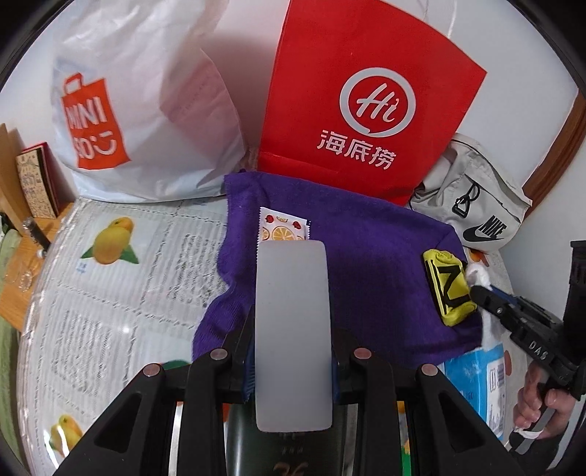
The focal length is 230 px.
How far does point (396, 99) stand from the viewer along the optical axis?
17.5 cm

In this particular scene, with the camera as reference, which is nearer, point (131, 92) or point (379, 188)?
point (131, 92)

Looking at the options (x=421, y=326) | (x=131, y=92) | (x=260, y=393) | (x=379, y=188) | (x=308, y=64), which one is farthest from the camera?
(x=379, y=188)

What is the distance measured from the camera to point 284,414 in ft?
0.225

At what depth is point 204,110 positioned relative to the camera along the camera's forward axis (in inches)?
6.47

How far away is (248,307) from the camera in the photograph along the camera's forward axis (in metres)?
0.169

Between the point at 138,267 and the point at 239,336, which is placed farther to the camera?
the point at 138,267

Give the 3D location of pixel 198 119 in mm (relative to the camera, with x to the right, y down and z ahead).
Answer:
(-82, -121, 164)

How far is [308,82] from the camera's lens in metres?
0.176

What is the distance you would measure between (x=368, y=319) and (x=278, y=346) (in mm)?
171

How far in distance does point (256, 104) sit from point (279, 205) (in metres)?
0.147

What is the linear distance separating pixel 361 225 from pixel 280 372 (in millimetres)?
251

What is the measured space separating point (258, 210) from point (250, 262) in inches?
2.47

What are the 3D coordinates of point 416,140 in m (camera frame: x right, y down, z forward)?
(0.152, -0.137, 0.213)

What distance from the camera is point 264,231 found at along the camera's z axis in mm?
231

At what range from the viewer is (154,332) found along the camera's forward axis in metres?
0.169

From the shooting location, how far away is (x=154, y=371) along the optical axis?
0.203 feet

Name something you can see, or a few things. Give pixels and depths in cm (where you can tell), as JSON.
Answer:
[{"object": "dark green box", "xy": [285, 454]}, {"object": "light blue carton", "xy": [477, 380]}, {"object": "crinkled white Miniso plastic bag", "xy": [139, 109], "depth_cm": 11.4}]
